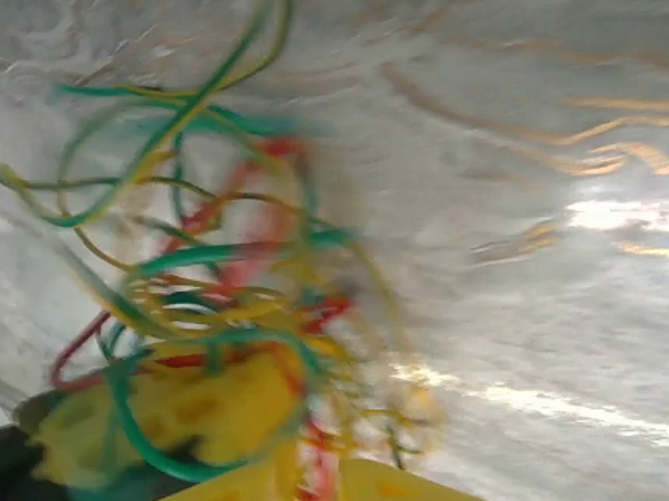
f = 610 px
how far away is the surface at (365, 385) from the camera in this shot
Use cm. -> about 20.8 cm
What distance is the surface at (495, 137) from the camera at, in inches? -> about 5.1 in
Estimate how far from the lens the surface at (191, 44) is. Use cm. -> about 16.9 cm
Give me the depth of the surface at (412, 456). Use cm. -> about 21.4 cm
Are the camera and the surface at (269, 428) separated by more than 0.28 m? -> no
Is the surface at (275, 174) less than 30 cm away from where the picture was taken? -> yes
